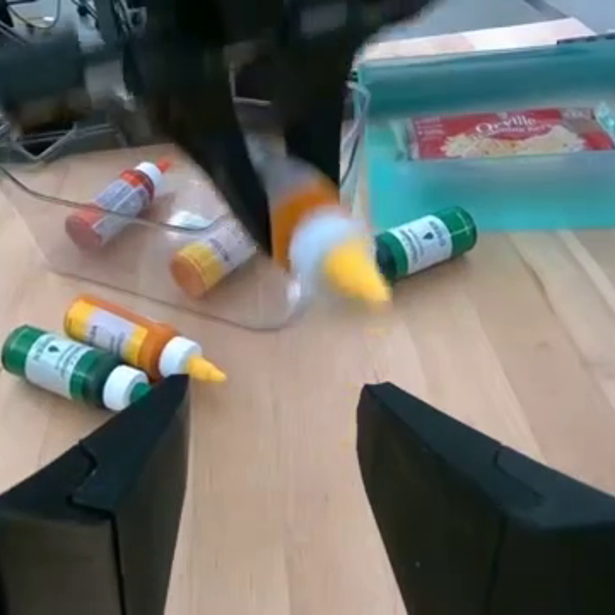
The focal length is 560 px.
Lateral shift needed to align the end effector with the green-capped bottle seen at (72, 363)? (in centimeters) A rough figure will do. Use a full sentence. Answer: Laterally, the green-capped bottle seen at (72, 363) lies away from the gripper tips by 11 centimeters to the left.
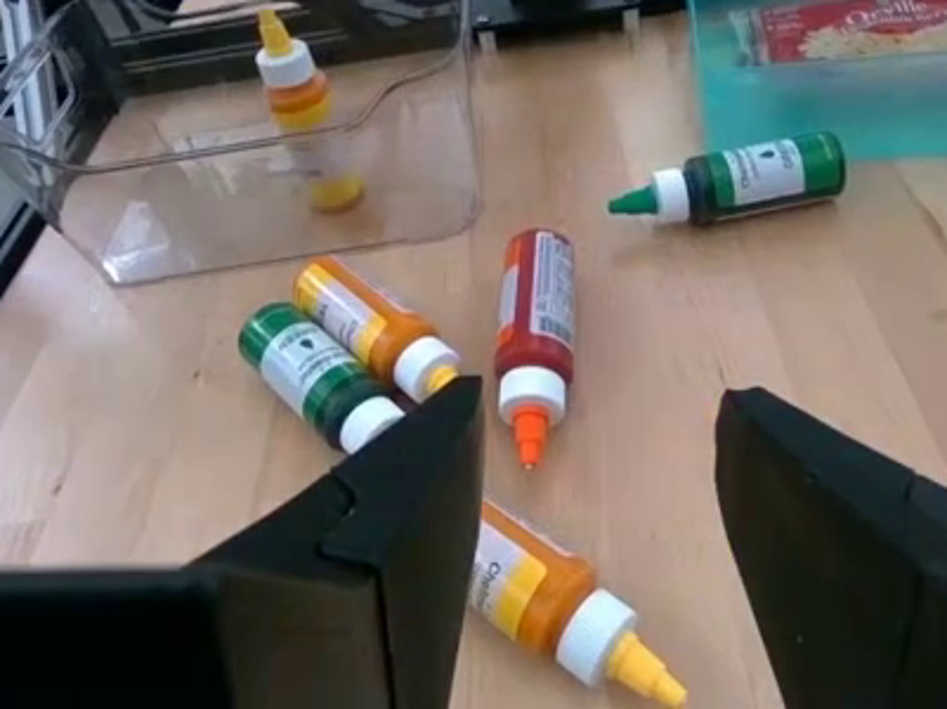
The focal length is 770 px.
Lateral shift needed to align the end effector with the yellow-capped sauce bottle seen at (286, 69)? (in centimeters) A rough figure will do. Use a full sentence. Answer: Laterally, the yellow-capped sauce bottle seen at (286, 69) lies away from the gripper tips by 15 centimeters to the left.
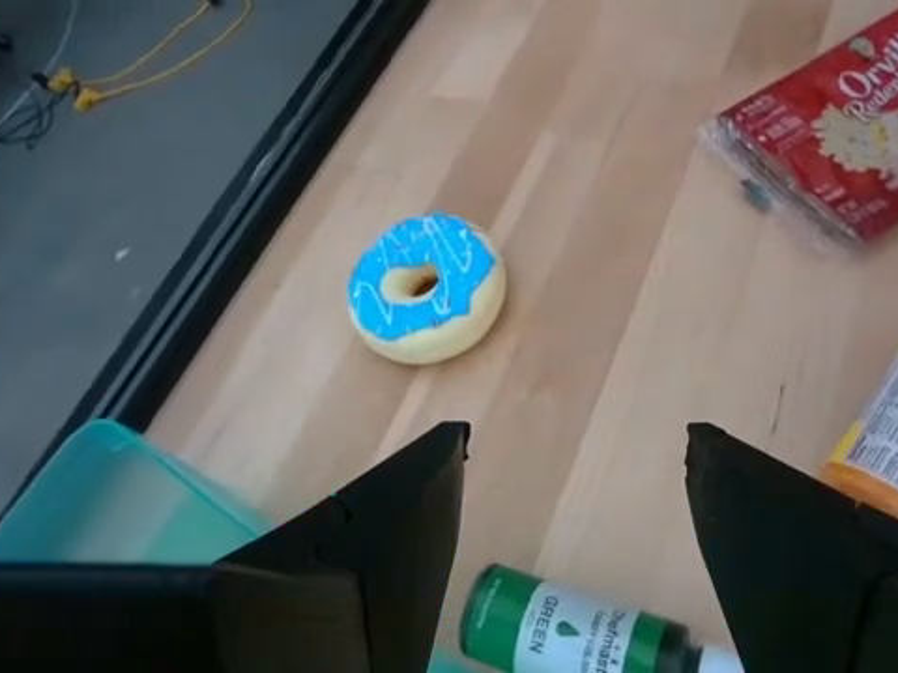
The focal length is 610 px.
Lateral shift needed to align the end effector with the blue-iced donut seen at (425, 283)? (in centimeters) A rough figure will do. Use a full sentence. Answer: Laterally, the blue-iced donut seen at (425, 283) lies away from the gripper tips by 6 centimeters to the left.
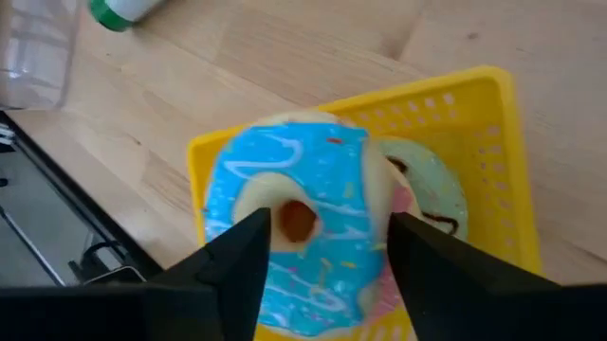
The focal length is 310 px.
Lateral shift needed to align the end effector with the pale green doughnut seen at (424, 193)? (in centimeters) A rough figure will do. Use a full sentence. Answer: Laterally, the pale green doughnut seen at (424, 193) lies away from the gripper tips by 4 centimeters to the right.
